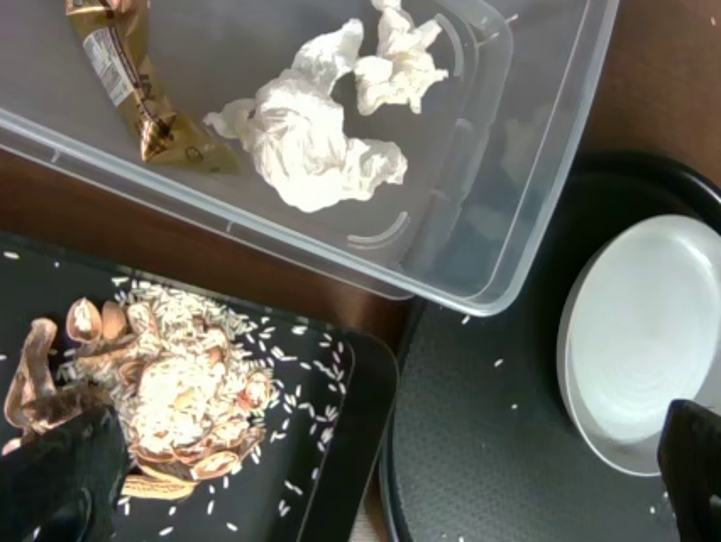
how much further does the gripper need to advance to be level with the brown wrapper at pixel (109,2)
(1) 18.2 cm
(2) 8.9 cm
(1) 18.2 cm
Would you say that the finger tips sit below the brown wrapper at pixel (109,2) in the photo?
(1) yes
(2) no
(1) yes
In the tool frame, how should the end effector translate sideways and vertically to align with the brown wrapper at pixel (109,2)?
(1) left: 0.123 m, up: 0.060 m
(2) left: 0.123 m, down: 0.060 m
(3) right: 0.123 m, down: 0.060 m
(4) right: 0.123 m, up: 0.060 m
(1) left: 0.123 m, up: 0.060 m
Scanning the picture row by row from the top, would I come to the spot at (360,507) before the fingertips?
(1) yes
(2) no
(2) no
